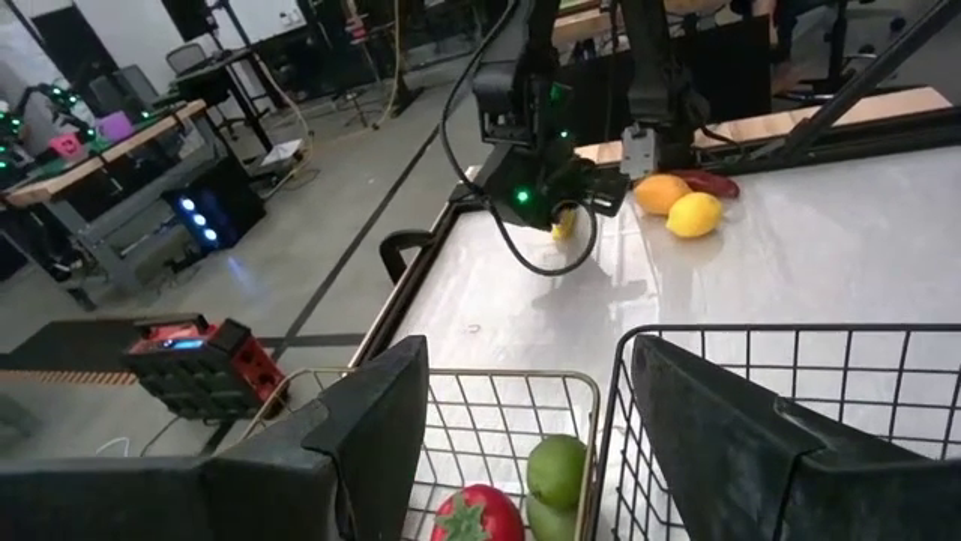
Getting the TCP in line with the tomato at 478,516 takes 1.6 cm left and 21.7 cm down.
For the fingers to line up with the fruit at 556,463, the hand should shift 3.9 cm right.
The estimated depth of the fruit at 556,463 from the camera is 34.1 cm.
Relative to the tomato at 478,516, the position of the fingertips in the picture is higher.
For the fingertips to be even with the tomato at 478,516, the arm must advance 16.3 cm.
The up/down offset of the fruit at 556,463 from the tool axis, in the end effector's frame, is 18.5 cm down.
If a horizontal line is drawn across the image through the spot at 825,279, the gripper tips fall below it.
